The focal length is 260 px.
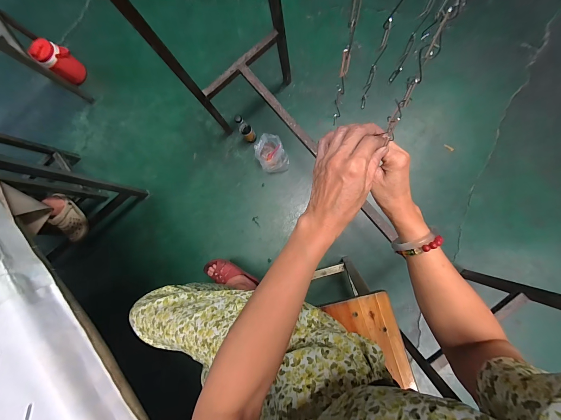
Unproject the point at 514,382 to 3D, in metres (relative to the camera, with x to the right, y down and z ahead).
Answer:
(0.202, 0.149, 0.222)

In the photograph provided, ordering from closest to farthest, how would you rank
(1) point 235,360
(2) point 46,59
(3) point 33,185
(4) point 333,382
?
(1) point 235,360, (4) point 333,382, (3) point 33,185, (2) point 46,59

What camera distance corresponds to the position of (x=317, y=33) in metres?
1.261

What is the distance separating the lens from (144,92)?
136.0cm

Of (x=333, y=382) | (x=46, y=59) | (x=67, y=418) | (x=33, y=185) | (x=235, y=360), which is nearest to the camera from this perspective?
(x=235, y=360)

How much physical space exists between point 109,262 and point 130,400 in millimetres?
878

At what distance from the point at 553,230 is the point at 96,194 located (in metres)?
2.112

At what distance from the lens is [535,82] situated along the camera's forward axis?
3.572 feet

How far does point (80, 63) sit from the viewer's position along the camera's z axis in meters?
1.410

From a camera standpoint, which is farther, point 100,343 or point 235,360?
point 100,343

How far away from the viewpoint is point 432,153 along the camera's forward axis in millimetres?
1128

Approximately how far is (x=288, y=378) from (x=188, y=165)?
1152 mm

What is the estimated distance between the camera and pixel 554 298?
66.3 cm

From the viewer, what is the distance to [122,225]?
127.3 cm

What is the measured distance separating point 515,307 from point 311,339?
73.2 centimetres

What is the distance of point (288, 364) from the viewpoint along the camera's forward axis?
14.57 inches

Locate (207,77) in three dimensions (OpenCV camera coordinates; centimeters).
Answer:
(-39.1, -71.4, 138.5)

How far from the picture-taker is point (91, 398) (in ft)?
1.519

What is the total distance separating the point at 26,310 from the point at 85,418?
225 mm

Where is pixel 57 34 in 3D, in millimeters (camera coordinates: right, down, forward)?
(-1209, -956, 1395)

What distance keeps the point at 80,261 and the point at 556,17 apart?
91.78 inches

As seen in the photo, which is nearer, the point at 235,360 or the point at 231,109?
the point at 235,360

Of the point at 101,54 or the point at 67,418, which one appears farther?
the point at 101,54
